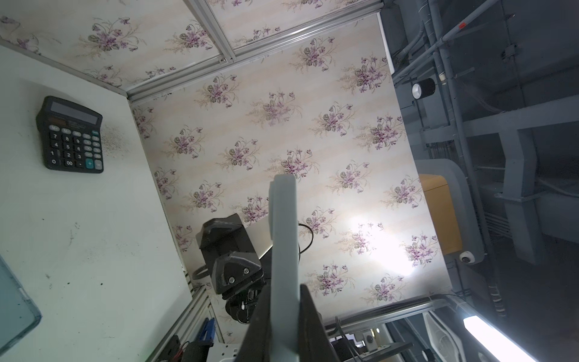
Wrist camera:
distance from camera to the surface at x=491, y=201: 80 in
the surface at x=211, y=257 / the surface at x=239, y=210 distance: 20 in
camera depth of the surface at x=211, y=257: 12 in
